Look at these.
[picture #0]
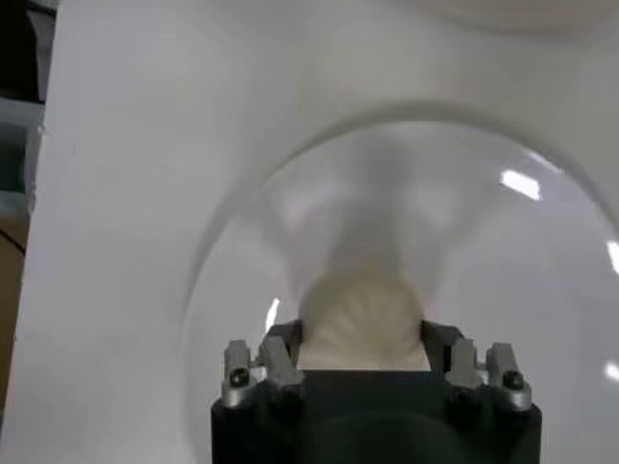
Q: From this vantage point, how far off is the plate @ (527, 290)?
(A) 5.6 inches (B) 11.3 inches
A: (B)
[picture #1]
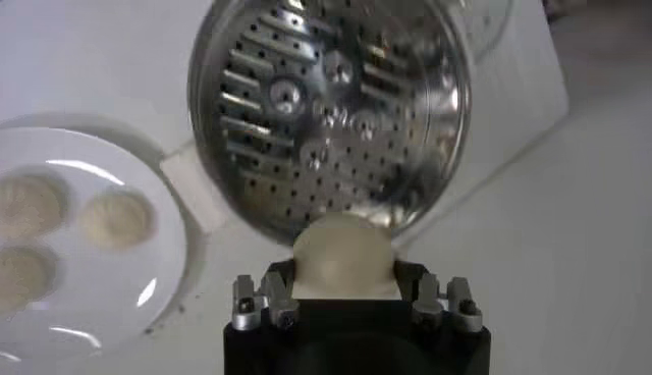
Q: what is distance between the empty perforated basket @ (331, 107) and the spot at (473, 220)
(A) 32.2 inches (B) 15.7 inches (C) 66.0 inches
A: (B)
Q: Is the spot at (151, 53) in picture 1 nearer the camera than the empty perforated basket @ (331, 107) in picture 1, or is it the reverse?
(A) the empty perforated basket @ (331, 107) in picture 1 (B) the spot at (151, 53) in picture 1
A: (A)
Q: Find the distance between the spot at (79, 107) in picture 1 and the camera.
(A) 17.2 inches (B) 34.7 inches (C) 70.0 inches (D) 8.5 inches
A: (A)
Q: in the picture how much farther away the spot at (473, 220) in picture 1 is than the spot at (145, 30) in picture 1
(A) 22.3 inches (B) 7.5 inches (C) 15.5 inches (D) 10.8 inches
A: (B)
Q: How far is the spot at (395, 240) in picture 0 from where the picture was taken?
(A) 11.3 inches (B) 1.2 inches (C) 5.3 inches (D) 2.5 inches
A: (A)
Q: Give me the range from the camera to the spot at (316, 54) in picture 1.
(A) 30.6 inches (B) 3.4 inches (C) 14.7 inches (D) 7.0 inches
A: (C)
